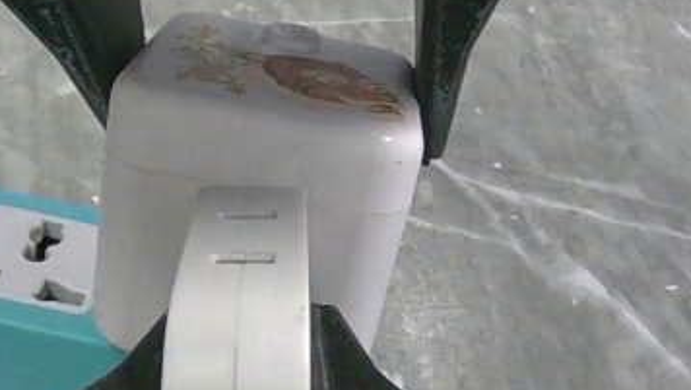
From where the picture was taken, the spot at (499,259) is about 266 millimeters away.
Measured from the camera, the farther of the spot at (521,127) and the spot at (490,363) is the spot at (521,127).
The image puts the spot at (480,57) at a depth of 312 millimeters.
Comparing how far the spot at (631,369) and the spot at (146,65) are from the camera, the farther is the spot at (631,369).
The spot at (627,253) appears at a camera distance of 278 millimeters.
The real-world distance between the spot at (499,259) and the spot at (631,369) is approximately 50 millimeters.
